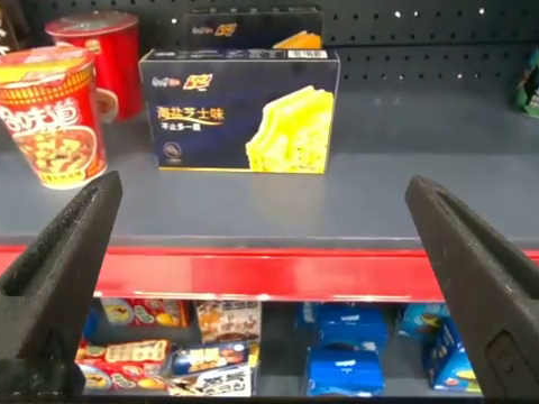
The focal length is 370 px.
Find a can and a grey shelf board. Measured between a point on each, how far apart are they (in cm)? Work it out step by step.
Can: pixel (36, 83), depth ≈ 26.3 cm
Grey shelf board: pixel (510, 158), depth ≈ 36.3 cm
Difference in the image plane ≈ 41.5 cm
Depth difference = 36.3 − 26.3 = 10.0 cm
Total distance = √(difference in the image plane² + depth difference²) = √(41.5² + 10.0²) = 42.7 cm
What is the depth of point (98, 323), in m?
0.612
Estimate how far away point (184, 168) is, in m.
0.347
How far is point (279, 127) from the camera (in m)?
0.312
